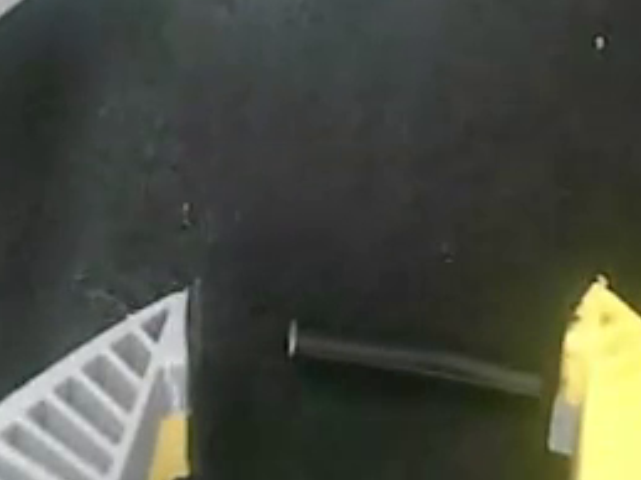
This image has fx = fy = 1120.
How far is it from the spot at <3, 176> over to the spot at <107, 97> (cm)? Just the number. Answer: 1.6
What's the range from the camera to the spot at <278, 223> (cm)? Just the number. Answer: 14.3
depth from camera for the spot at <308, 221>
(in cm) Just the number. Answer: 14.3
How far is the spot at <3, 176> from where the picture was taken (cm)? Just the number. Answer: 13.7
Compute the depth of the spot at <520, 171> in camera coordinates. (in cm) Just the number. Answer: 14.8
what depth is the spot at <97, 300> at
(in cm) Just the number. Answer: 14.0
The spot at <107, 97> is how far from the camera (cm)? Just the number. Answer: 13.8
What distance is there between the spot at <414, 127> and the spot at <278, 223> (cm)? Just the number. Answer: 2.2
